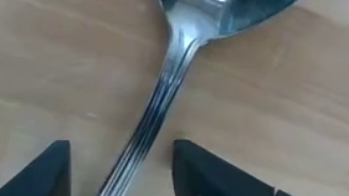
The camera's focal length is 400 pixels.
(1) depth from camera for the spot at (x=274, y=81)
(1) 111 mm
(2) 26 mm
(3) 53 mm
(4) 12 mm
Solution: 1
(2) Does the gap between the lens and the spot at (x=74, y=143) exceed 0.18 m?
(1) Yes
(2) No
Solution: 2
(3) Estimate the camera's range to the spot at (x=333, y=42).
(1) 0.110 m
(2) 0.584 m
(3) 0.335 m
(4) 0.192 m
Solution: 1
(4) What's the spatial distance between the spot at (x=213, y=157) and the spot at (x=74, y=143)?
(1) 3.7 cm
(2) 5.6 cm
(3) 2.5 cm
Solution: 1
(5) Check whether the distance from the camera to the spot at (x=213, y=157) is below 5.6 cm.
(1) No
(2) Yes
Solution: 1
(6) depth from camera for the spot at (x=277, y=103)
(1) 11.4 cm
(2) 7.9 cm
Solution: 1
